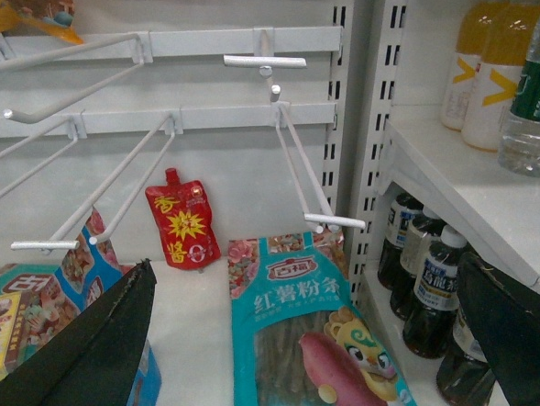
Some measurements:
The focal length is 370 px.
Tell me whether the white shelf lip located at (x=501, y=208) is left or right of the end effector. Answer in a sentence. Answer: From the hand's current position, the white shelf lip located at (x=501, y=208) is to the right.
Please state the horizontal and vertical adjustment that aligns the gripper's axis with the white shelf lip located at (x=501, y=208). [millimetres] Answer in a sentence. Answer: The alignment correction needed for the white shelf lip located at (x=501, y=208) in the tool frame is 205 mm right and 111 mm down.
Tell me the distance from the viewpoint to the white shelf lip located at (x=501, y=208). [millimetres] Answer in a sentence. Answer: In camera coordinates, the white shelf lip located at (x=501, y=208) has a depth of 337 mm.
